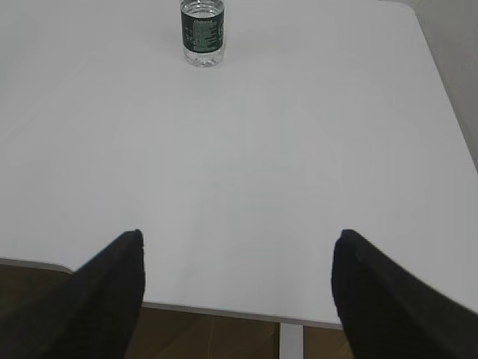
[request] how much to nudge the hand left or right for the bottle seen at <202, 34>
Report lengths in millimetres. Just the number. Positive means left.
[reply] 38
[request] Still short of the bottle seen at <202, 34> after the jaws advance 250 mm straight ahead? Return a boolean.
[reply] True
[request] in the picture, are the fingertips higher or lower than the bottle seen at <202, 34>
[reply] Lower
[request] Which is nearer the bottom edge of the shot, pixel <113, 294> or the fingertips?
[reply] Pixel <113, 294>
